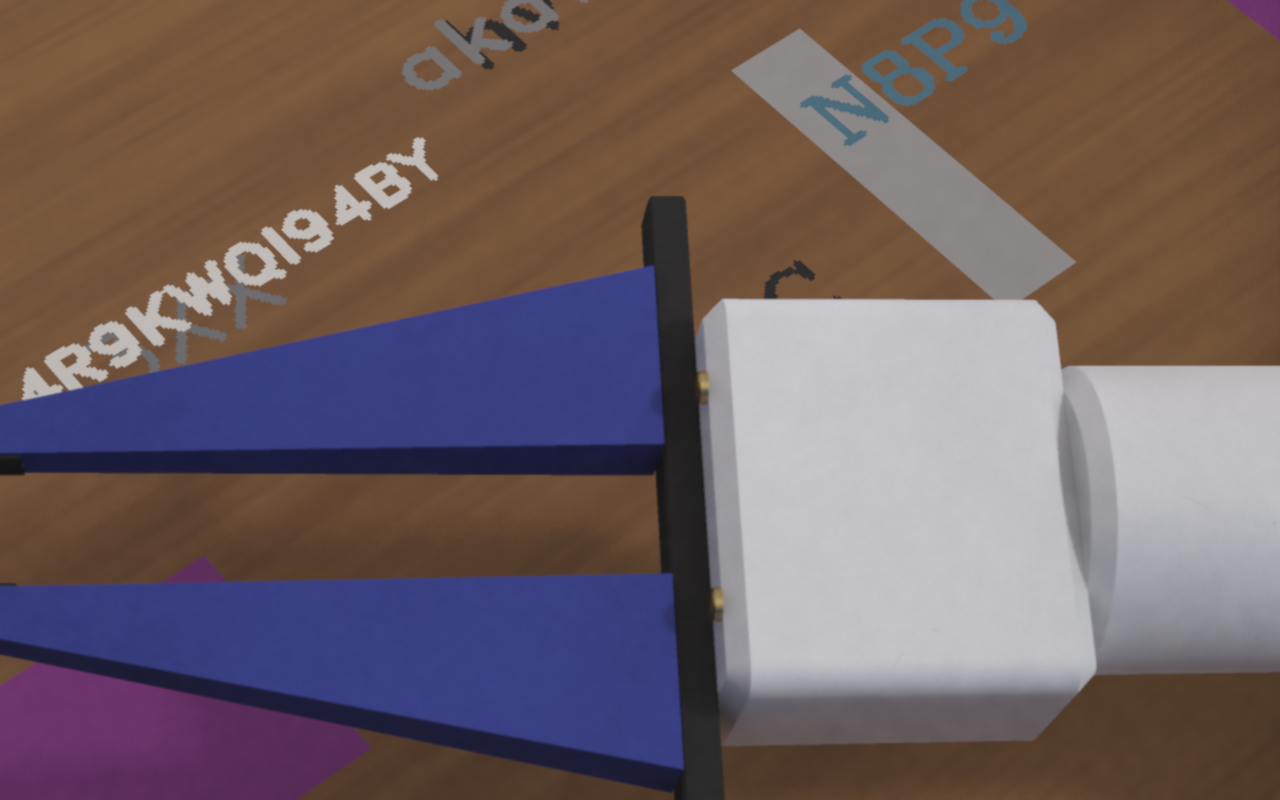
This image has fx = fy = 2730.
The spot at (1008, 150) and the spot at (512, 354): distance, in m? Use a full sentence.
Measured in 3D, the distance from the spot at (1008, 150) to the spot at (512, 354) is 0.182 meters.
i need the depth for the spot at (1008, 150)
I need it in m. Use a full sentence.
In camera coordinates, the spot at (1008, 150) has a depth of 0.562 meters.
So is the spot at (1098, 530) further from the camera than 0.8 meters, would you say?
No
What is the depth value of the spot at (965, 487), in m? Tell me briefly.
The spot at (965, 487) sits 0.402 meters from the camera.
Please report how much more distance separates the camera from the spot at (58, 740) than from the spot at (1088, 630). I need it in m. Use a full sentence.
Along the optical axis, the spot at (58, 740) is offset behind the spot at (1088, 630) by 0.081 meters.
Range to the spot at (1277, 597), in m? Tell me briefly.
The spot at (1277, 597) sits 0.403 meters from the camera.
